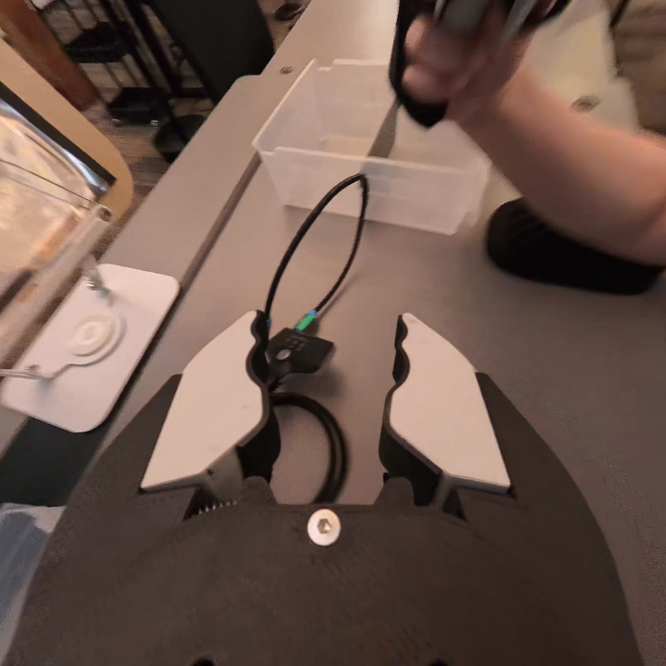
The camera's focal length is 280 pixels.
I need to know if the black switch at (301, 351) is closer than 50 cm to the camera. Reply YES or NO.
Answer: YES
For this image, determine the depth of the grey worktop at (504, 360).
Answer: 30.8 cm
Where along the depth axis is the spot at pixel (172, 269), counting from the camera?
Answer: 42.2 cm
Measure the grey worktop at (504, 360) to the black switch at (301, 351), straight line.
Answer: 22.3 cm
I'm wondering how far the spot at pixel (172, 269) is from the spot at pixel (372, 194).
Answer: 31.1 cm
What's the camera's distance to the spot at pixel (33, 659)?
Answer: 4.0 cm
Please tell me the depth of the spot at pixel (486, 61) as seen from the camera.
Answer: 17.7 cm
